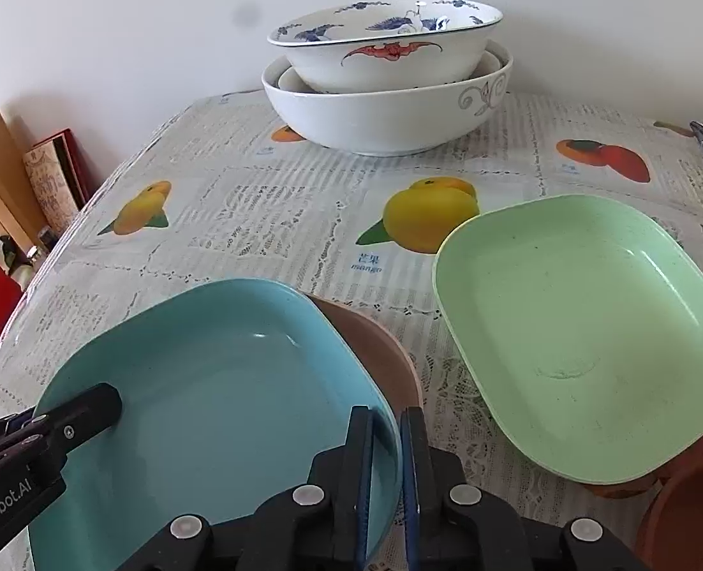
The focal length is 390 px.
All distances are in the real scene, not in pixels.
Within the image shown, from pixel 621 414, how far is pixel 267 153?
314mm

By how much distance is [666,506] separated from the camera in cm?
8.8

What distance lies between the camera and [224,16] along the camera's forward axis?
1.216ft

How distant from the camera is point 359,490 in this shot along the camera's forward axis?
0.077 meters

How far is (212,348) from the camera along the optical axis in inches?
6.58

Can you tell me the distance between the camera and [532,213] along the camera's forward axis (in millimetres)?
190

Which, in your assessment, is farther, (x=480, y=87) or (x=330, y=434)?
(x=480, y=87)

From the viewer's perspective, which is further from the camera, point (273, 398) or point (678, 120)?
point (678, 120)

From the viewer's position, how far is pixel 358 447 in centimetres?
9.2

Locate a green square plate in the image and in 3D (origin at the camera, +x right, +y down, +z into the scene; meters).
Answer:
[583, 331], at (0.114, 0.021, 0.169)

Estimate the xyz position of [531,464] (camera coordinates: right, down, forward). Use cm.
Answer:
(7.2, 7.2, 13.5)

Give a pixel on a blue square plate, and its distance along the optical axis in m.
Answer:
(213, 395), 0.155 m

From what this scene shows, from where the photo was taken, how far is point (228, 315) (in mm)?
168

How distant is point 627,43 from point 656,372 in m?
0.348

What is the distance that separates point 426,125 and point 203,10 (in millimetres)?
353

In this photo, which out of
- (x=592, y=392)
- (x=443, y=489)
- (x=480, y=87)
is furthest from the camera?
(x=480, y=87)

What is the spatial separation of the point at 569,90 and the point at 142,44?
0.535m

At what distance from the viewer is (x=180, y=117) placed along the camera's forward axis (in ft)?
1.423

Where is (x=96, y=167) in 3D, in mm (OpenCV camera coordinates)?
(-476, -227, 595)

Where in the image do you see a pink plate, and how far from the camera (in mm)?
(379, 350), 149 mm
